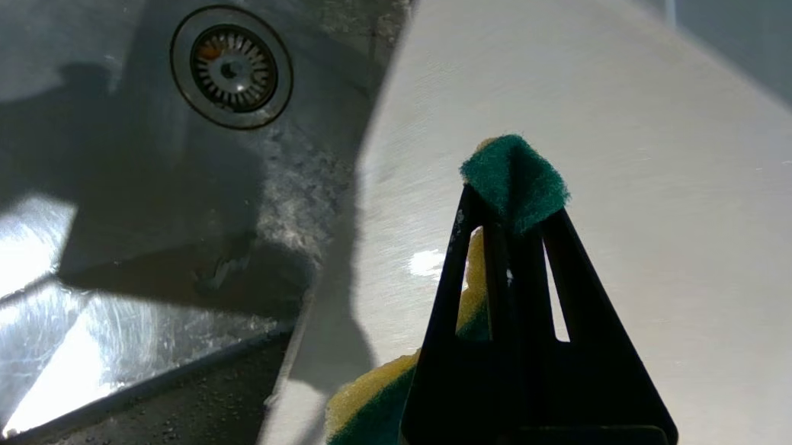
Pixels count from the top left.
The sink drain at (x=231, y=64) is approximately 11.5 cm in width.
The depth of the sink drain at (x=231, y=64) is 48.7 cm.
